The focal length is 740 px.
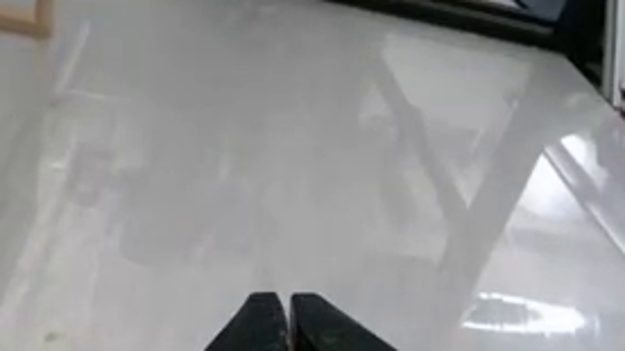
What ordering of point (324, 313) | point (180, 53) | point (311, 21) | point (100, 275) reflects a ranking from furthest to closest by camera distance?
point (311, 21) > point (180, 53) > point (100, 275) > point (324, 313)

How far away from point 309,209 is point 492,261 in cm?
10.5

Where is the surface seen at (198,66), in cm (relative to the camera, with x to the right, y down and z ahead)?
(-8.4, -7.8, 52.4)

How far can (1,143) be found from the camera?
37.9 cm

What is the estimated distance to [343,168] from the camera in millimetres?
457

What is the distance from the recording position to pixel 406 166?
48.3 cm

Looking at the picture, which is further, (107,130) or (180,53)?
(180,53)

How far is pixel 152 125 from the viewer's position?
439mm

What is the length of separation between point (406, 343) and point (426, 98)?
11.27 inches

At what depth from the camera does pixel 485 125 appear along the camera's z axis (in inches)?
22.66

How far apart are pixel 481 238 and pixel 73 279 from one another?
9.28 inches

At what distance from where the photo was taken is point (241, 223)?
15.06 inches

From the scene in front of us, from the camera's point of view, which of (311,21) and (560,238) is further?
(311,21)

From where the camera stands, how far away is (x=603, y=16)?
75.4 cm

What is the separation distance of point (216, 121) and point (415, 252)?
0.151m

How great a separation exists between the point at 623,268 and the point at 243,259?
23.4 centimetres

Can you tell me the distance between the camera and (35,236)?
32.7 cm

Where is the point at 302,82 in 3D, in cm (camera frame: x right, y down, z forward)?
(-1.0, -6.8, 55.0)

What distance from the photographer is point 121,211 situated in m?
0.361

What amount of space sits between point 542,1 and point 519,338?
21.82 inches

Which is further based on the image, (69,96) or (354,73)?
(354,73)

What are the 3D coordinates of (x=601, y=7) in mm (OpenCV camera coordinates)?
(274, -161, 750)

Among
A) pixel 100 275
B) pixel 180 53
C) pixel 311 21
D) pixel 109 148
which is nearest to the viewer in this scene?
pixel 100 275
